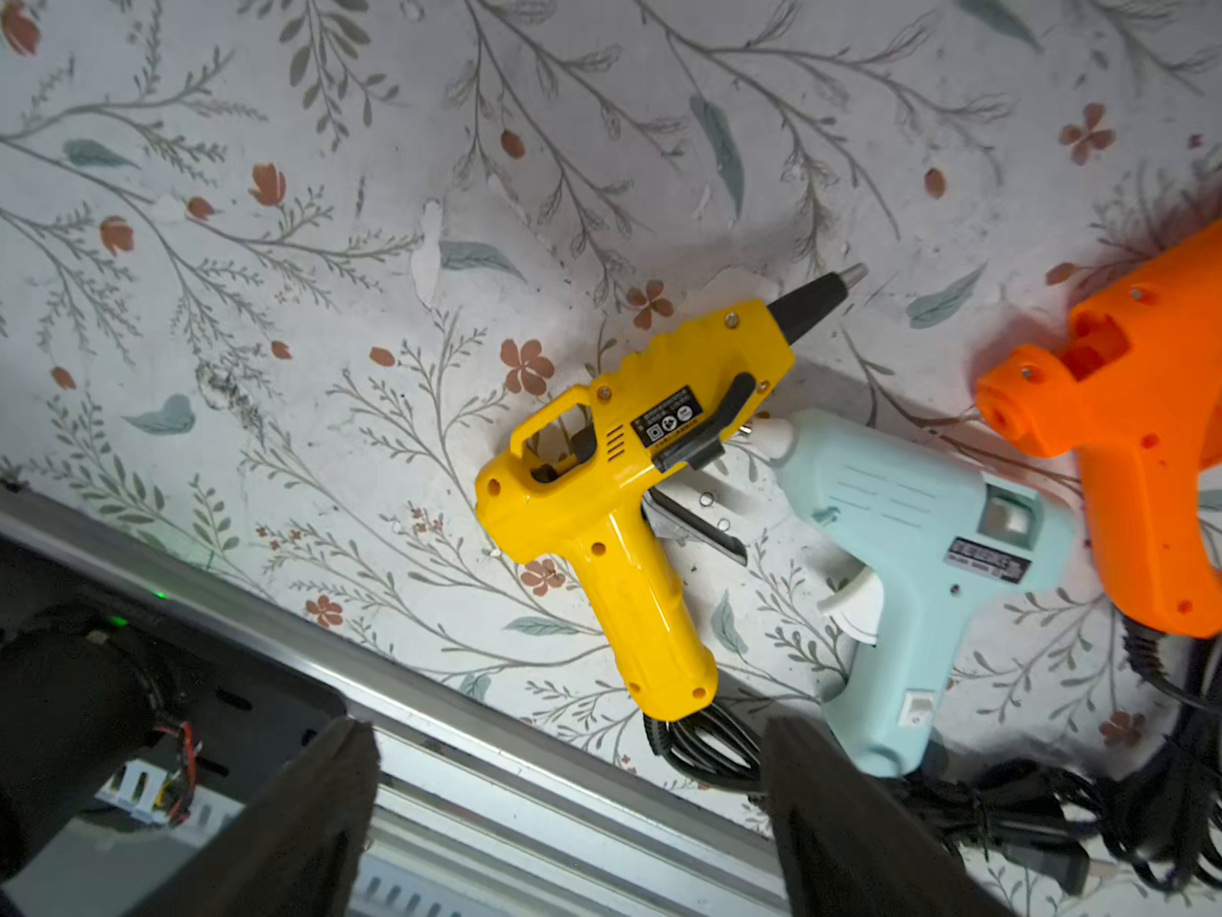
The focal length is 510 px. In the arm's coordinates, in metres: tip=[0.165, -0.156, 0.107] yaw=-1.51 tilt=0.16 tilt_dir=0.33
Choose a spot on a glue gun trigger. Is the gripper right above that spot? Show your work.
Glue gun trigger: pixel (676, 523)
Going straight down, the gripper lands at: (592, 550)
Error right in the image ≈ 0.029 m
Error up in the image ≈ -0.002 m
Image right, in the arm's axes = (cos(yaw), sin(yaw)) = (cos(-1.51), sin(-1.51)) = (0.061, -0.998)
Image up, in the arm's axes = (-sin(yaw), cos(yaw)) = (0.998, 0.061)
Move = error right · image right + error up · image up = 0.029 · (0.061, -0.998) + (-0.002) · (0.998, 0.061) = (0.000, -0.029) m
New position = tip + move = (0.165, -0.156) + (0.000, -0.029) = (0.165, -0.185) m
Distance to move = √(0.000² + (-0.029)²) = 0.029 m
Lined up (within 0.02 m)? 0.029 ≥ 0.02, so no
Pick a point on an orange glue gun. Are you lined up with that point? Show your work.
Orange glue gun: pixel (1124, 399)
Going straight down, the gripper lands at: (592, 550)
Error right in the image ≈ 0.157 m
Error up in the image ≈ 0.044 m
Image right, in the arm's axes = (cos(yaw), sin(yaw)) = (cos(-1.51), sin(-1.51)) = (0.061, -0.998)
Image up, in the arm's axes = (-sin(yaw), cos(yaw)) = (0.998, 0.061)
Move = error right · image right + error up · image up = 0.157 · (0.061, -0.998) + 0.044 · (0.998, 0.061) = (0.053, -0.154) m
New position = tip + move = (0.165, -0.156) + (0.053, -0.154) = (0.218, -0.310) m
Distance to move = √(0.053² + (-0.154)²) = 0.163 m
Lined up (within 0.02 m)? 0.163 ≥ 0.02, so no
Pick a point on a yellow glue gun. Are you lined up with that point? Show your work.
Yellow glue gun: pixel (584, 510)
Going straight down, the gripper lands at: (592, 550)
Error right in the image ≈ -0.002 m
Error up in the image ≈ 0.014 m
Image right, in the arm's axes = (cos(yaw), sin(yaw)) = (cos(-1.51), sin(-1.51)) = (0.061, -0.998)
Image up, in the arm's axes = (-sin(yaw), cos(yaw)) = (0.998, 0.061)
Move = error right · image right + error up · image up = -0.002 · (0.061, -0.998) + 0.014 · (0.998, 0.061) = (0.014, 0.003) m
New position = tip + move = (0.165, -0.156) + (0.014, 0.003) = (0.179, -0.153) m
Distance to move = √(0.014² + 0.003²) = 0.014 m
Lined up (within 0.02 m)? 0.014 < 0.02, so yes
